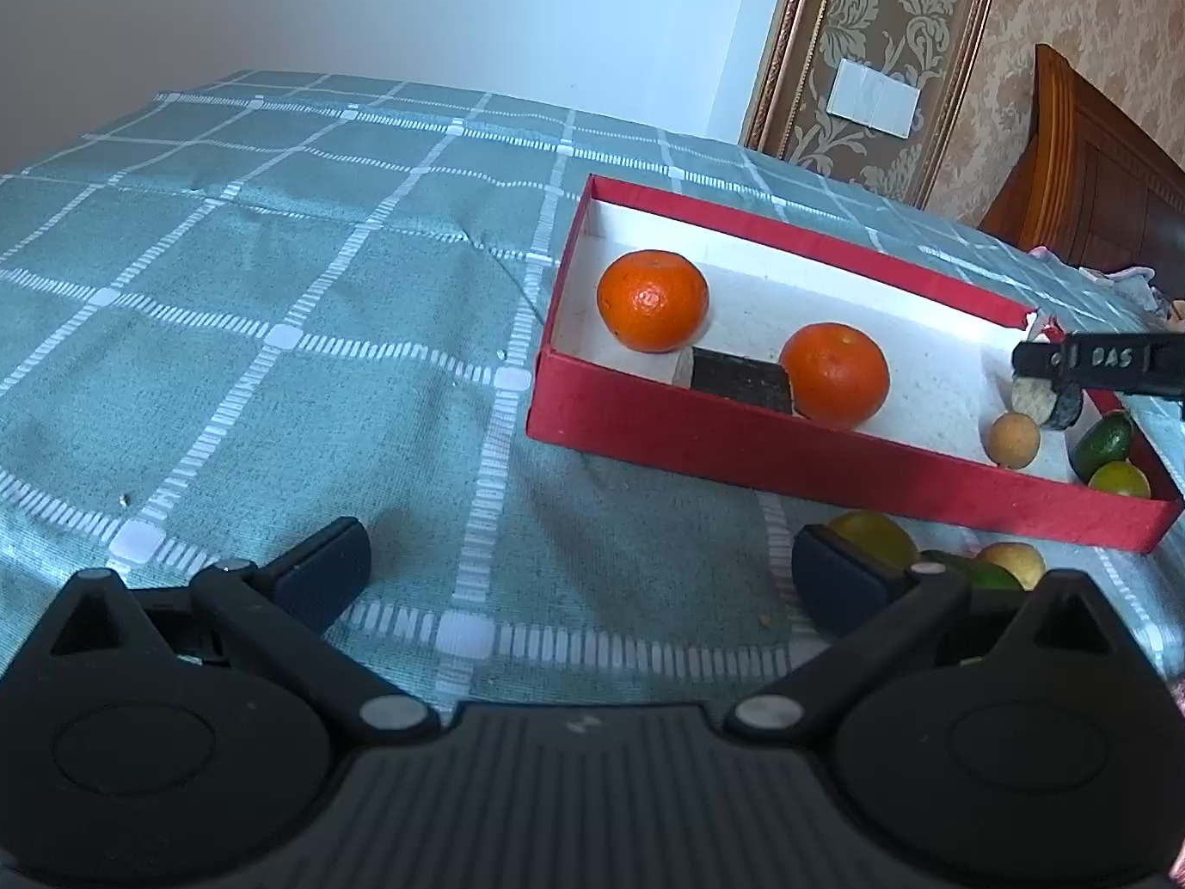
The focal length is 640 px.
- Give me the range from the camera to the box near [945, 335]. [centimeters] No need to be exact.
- Maybe 35 centimeters.
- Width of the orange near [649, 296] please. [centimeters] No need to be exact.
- Roughly 4 centimeters.
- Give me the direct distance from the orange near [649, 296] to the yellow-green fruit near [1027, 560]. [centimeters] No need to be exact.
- My estimate is 17 centimeters.
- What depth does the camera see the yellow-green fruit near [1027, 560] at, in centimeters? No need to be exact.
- It's roughly 17 centimeters from the lens.
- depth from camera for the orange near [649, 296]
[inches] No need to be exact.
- That's 10 inches.
